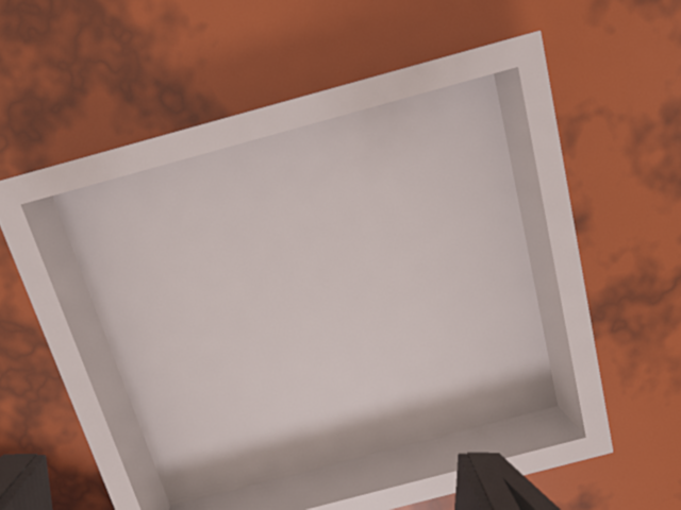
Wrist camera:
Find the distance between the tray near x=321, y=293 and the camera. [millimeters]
About 172mm.

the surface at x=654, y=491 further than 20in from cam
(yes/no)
No.

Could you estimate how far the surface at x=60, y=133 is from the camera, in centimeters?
About 16.0cm.

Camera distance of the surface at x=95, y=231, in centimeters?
About 16.4cm.

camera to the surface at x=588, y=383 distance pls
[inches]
About 6.4in.

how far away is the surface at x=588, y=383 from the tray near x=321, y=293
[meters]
About 0.078m.

